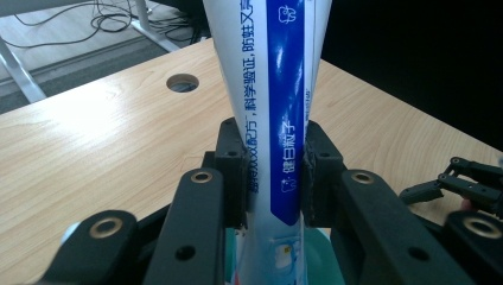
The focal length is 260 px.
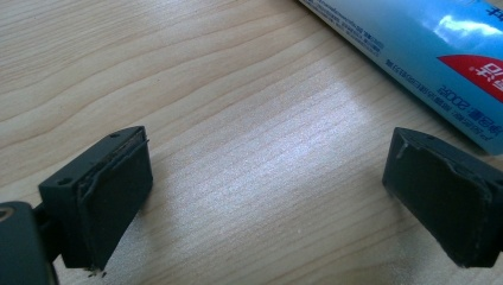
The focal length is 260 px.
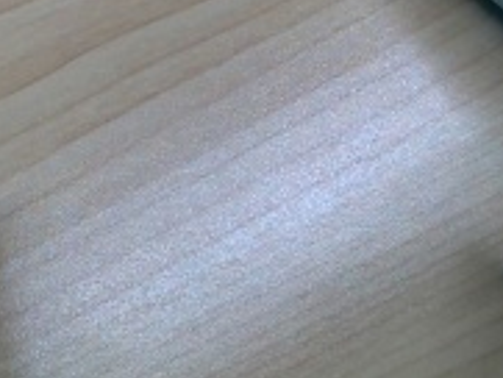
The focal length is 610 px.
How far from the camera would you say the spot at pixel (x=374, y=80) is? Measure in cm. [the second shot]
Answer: The image puts the spot at pixel (x=374, y=80) at a depth of 12.1 centimetres.
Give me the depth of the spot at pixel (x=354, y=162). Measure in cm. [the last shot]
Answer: The distance between the lens and the spot at pixel (x=354, y=162) is 11.2 centimetres.
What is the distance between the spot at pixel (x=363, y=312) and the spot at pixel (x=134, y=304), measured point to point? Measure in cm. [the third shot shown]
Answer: The distance from the spot at pixel (x=363, y=312) to the spot at pixel (x=134, y=304) is 3.8 centimetres.
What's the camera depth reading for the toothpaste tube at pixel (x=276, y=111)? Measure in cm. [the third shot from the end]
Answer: The distance between the lens and the toothpaste tube at pixel (x=276, y=111) is 7.7 centimetres.
